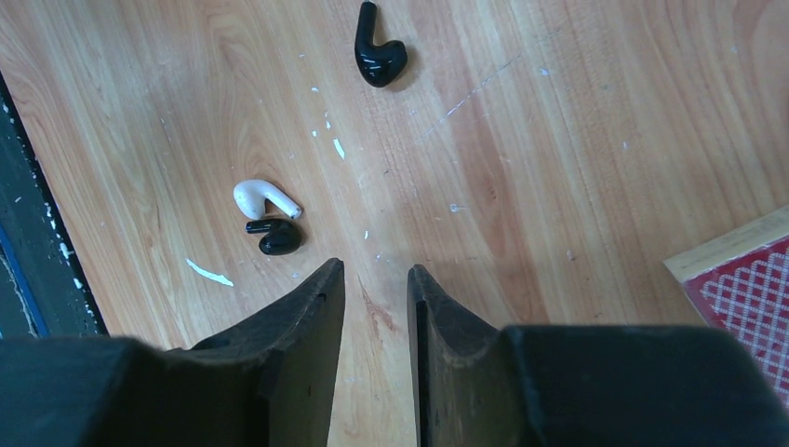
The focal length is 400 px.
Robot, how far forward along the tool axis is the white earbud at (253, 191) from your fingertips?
around 4.3 centimetres

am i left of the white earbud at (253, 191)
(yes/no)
no

